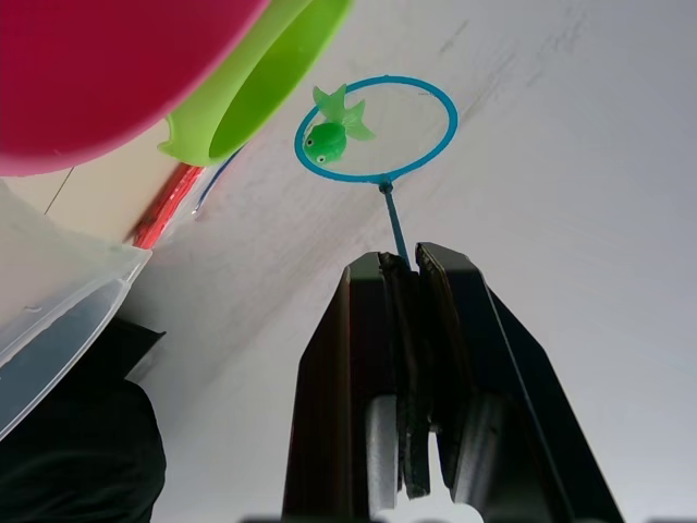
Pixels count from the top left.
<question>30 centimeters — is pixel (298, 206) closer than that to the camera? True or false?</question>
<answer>False</answer>
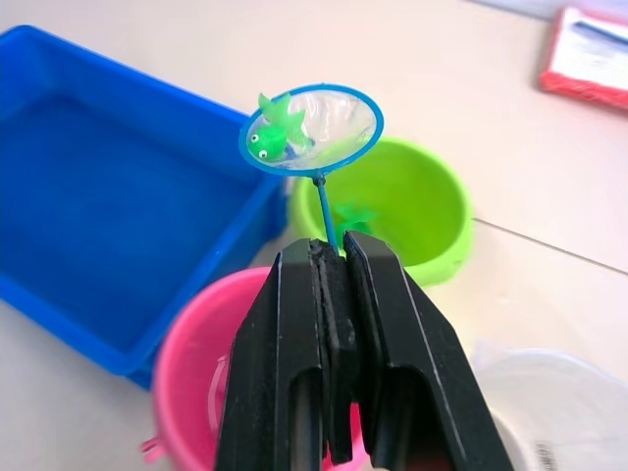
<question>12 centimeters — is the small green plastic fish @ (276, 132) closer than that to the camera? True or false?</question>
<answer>False</answer>
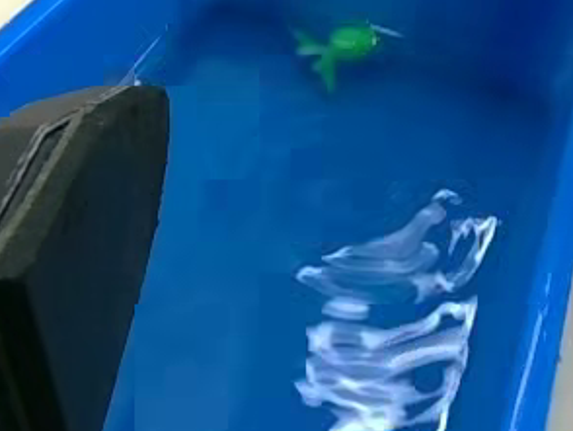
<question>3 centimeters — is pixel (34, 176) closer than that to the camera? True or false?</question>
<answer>False</answer>
